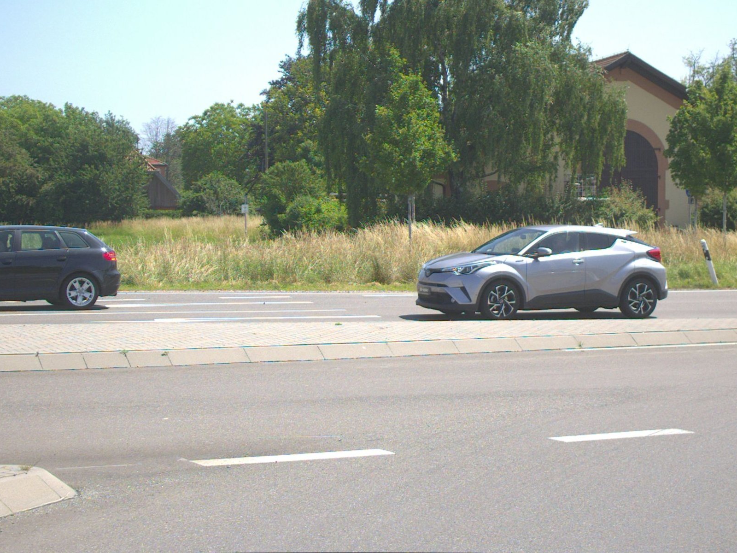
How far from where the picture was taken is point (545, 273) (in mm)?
25240

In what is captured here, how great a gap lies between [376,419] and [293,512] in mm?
4561

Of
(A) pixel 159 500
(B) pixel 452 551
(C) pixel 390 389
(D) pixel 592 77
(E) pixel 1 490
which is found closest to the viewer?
(B) pixel 452 551

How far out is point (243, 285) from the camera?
33.5m

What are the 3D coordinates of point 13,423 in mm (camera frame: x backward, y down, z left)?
(-12636, 1170, 2854)

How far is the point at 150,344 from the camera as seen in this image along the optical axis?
60.1 ft

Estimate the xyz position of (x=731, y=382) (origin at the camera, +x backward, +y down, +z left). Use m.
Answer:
(-17.18, 1.14, -3.93)

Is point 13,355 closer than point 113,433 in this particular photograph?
No

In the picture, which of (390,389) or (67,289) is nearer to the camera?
(390,389)

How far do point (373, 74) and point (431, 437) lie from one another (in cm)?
5499

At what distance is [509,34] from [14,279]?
137 feet

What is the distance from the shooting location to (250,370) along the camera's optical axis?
1722 centimetres

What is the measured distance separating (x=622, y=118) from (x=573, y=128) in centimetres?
241

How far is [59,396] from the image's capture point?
14.7 m

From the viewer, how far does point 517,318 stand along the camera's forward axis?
25055 mm

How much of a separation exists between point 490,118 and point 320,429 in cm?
4965

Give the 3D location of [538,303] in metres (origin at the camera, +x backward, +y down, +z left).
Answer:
(-25.14, 0.43, -2.70)

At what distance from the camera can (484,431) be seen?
12799 mm

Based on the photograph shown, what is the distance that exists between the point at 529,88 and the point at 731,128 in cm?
1691

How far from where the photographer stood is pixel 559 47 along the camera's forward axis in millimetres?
62745

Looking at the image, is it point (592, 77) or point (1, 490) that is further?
point (592, 77)

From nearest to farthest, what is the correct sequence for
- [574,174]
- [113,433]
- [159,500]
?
[159,500]
[113,433]
[574,174]

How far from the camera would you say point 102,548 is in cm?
769
